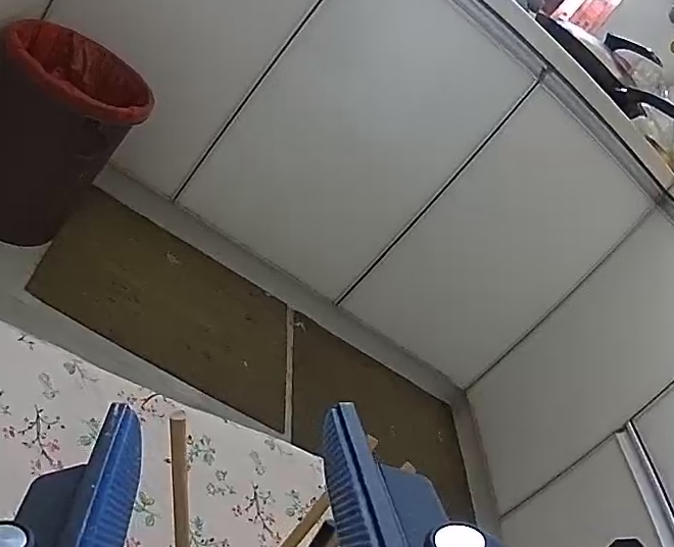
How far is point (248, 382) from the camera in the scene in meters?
1.096

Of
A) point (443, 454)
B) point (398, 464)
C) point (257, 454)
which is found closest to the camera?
point (257, 454)

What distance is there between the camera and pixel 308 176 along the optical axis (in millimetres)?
1179

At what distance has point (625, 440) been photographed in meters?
1.012

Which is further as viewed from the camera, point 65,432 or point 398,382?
point 398,382

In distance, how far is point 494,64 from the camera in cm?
107.6

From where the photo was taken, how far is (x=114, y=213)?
1178 millimetres

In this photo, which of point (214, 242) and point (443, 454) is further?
point (443, 454)

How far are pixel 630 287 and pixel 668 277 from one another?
96mm

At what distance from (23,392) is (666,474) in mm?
946

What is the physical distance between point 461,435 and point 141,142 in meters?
0.976

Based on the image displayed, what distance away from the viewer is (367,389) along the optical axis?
1.344m

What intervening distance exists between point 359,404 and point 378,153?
1.662ft

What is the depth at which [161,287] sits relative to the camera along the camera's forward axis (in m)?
1.121

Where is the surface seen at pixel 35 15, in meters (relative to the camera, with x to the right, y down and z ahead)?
(-0.510, -0.454, 0.937)

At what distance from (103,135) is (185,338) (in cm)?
38.9

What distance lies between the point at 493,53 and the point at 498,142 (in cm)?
17.3

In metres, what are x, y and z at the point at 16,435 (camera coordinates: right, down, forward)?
(-0.233, 0.122, 0.410)

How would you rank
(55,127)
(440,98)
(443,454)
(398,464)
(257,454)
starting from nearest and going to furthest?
1. (257,454)
2. (55,127)
3. (440,98)
4. (398,464)
5. (443,454)

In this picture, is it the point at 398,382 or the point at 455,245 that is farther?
the point at 398,382

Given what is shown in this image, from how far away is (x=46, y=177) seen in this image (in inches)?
34.13

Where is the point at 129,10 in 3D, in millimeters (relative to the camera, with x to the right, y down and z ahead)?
(-351, -463, 990)

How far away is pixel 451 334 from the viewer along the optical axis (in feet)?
4.585
